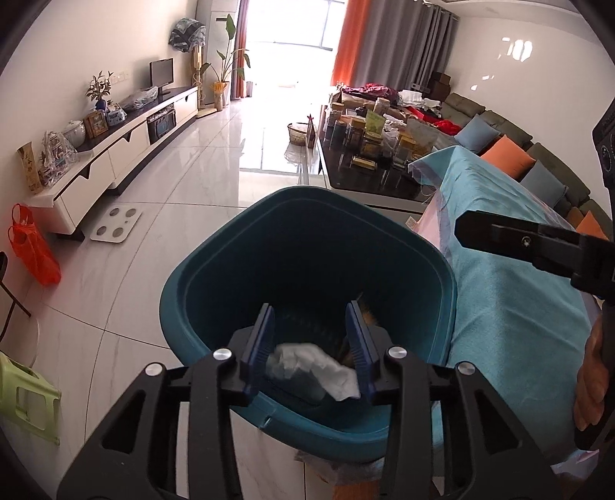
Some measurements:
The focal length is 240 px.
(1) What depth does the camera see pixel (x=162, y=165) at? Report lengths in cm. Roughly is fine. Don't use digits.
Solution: One hundred forty-six centimetres.
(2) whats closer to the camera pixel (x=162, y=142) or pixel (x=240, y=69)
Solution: Pixel (x=162, y=142).
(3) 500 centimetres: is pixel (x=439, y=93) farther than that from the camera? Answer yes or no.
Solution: No.
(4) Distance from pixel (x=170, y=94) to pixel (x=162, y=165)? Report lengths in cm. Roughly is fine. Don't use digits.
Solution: Eighty-seven centimetres.
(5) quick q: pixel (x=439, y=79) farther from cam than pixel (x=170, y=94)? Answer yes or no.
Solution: Yes.
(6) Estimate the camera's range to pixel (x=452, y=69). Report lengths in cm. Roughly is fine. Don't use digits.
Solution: Two hundred thirty-four centimetres.
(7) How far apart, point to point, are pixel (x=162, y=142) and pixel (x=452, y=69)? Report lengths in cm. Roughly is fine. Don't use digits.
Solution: Three hundred ninety-eight centimetres.
